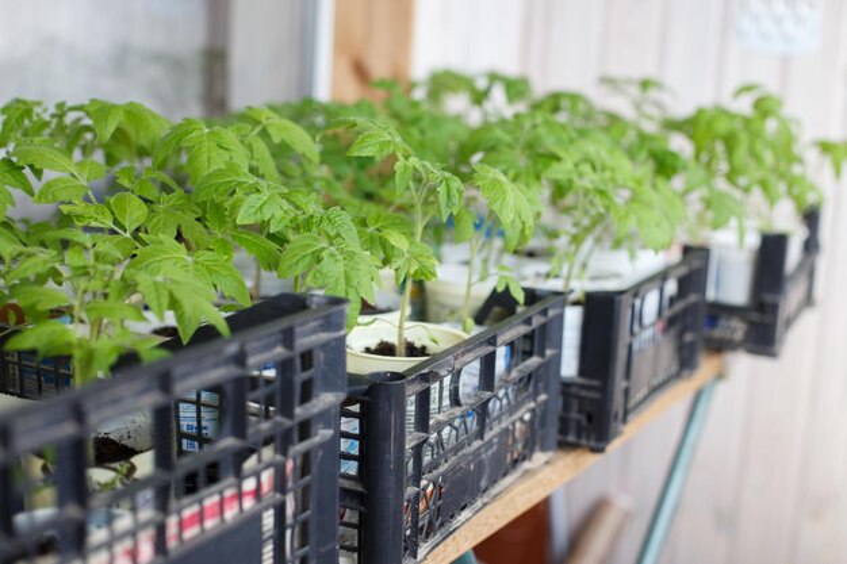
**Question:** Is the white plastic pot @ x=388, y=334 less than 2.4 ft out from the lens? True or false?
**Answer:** False.

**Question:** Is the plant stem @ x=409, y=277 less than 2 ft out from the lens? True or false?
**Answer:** False.

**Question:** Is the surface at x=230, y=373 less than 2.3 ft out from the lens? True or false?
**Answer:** False.

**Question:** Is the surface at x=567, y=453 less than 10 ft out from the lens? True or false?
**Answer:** True.

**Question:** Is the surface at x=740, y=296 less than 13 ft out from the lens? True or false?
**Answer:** True.

